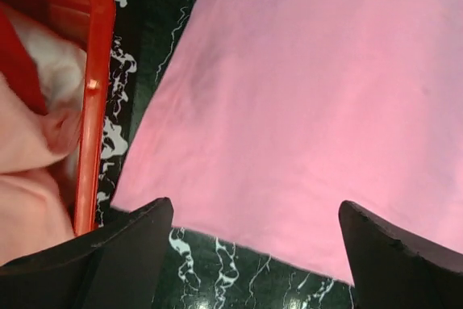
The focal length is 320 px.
In normalised coordinates running from -1 at the right edge to +1 at the left edge, is the red plastic crate at pixel (70,1)'s horizontal coordinate negative or positive?
=> Positive.
To tow the cloth at pixel (316,89) toward the nearer side edge of the picture, do you pull it right?
=> Yes.
